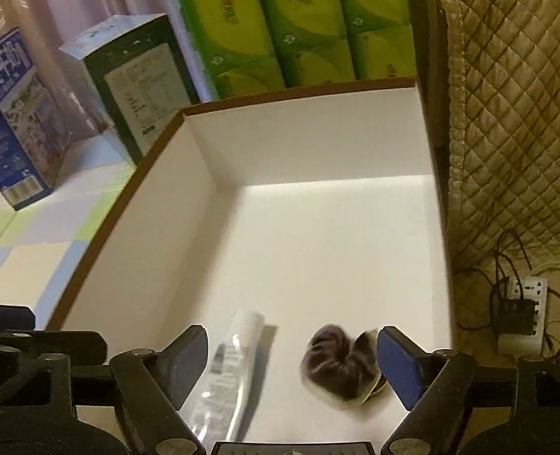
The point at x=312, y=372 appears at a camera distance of 24.3cm.
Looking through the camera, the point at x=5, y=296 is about 45.4cm away.
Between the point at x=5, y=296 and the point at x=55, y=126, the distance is 38.5cm.
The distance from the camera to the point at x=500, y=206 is 58.9cm.
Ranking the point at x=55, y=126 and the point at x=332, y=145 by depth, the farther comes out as the point at x=55, y=126.
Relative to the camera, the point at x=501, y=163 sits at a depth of 52.8cm.
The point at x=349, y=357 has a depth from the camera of 25.4cm.
